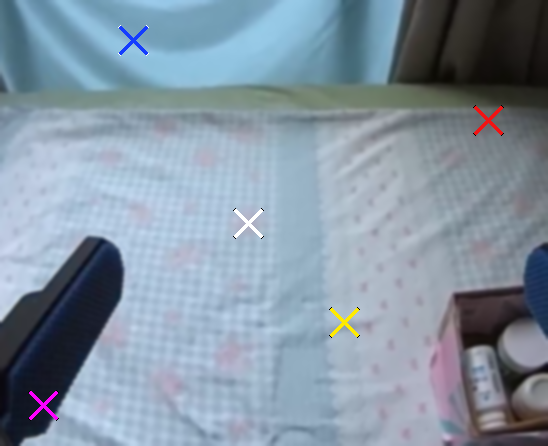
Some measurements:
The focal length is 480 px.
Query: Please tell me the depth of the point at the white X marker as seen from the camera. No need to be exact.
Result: 73 centimeters.
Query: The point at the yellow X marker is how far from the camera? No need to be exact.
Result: 62 centimeters.
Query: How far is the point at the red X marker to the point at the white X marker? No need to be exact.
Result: 50 centimeters.
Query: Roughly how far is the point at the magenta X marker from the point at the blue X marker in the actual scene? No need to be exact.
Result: 119 centimeters.
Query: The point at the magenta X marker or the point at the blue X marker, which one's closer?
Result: The point at the magenta X marker.
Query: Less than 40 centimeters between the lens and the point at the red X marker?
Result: Nope.
